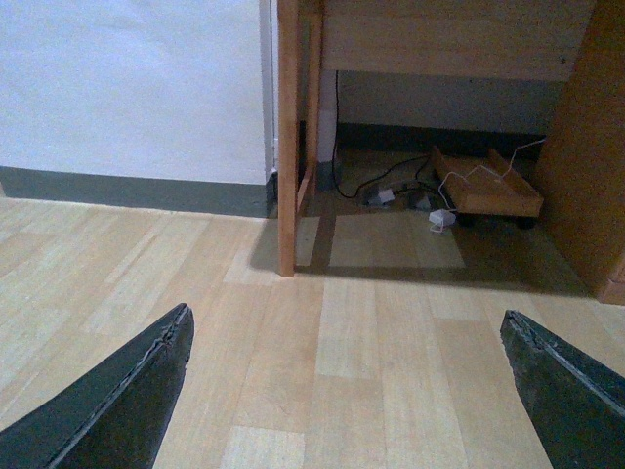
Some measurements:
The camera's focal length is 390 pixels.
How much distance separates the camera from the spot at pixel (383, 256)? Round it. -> 105 cm.
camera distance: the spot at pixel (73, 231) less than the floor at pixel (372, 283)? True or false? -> false
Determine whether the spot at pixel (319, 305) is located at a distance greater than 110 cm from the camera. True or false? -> false
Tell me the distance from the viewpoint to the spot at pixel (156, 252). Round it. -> It's roughly 103 cm from the lens.
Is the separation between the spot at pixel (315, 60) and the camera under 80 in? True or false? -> true
